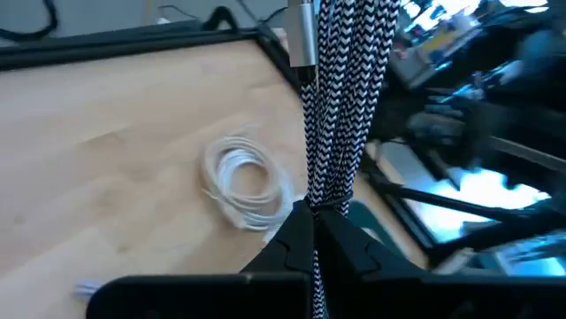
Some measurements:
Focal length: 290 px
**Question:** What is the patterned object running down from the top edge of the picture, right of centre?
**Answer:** A black-and-white braided cable

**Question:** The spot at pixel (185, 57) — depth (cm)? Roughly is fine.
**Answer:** 54 cm

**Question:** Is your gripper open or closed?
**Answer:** The gripper is closed.

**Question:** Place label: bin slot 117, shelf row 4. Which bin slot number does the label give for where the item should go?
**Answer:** The label gives bin slot 117.

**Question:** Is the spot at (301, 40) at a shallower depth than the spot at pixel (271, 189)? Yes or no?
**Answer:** yes

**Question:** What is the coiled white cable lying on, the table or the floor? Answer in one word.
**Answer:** Table

